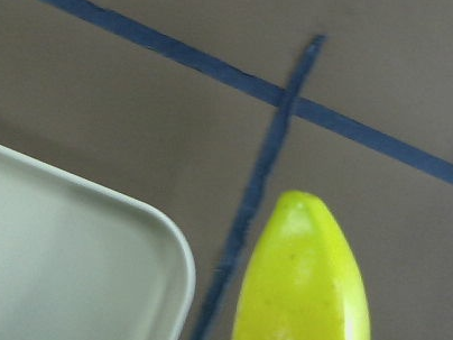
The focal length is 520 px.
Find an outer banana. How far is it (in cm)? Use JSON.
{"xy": [302, 315], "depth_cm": 14.3}
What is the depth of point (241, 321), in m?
0.152
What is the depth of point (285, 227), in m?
0.162
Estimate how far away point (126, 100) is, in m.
0.251
